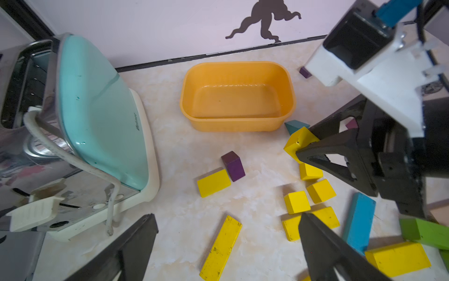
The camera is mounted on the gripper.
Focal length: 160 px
Would moving the yellow block at column 225, row 241 a bit to the right, as the camera sees it, bring it sideways closer to the yellow cube at column 297, row 202?

yes

A person stands across from the camera looking straight at it. To that person, is the yellow cube at column 297, row 202 on the right or left side of the yellow block at column 225, row 241?

left

